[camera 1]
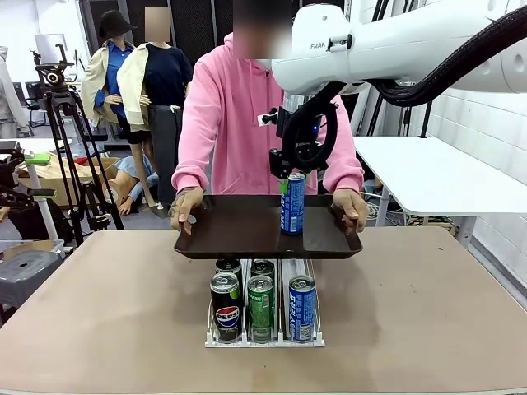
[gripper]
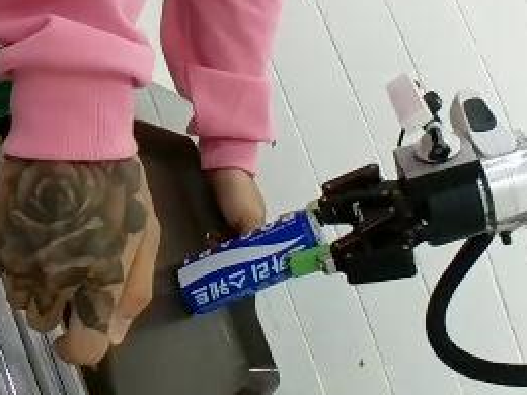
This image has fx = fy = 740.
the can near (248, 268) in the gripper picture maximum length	5.2 inches
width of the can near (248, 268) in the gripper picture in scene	2.0 inches
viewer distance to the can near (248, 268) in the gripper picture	25.0 inches
